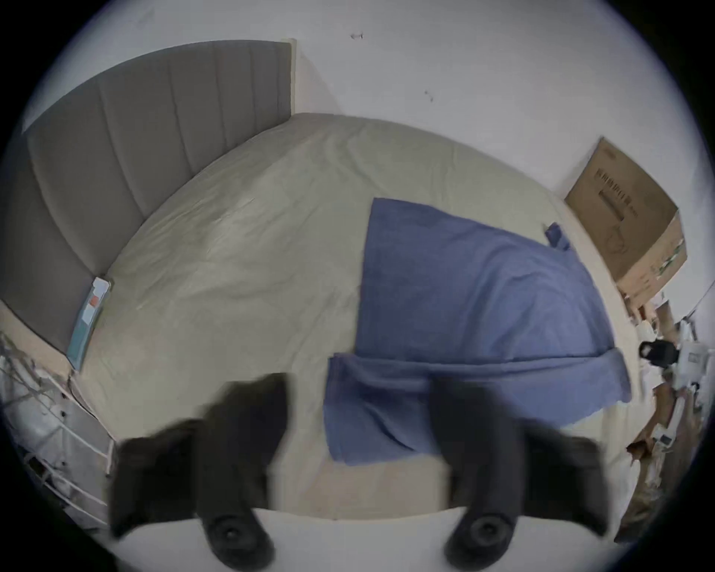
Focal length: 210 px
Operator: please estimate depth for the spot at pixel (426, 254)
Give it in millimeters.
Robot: That's 286 millimeters.
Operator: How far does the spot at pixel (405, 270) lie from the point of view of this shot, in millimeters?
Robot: The camera is 264 millimeters from the spot at pixel (405, 270).
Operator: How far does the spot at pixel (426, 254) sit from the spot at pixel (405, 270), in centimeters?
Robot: I'd say 5.0 centimeters.
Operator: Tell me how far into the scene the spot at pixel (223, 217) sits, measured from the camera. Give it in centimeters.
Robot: The camera is 28.6 centimeters from the spot at pixel (223, 217).
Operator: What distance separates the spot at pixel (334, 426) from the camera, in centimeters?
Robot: 16.1 centimeters.
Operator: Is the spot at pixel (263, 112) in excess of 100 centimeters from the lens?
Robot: no
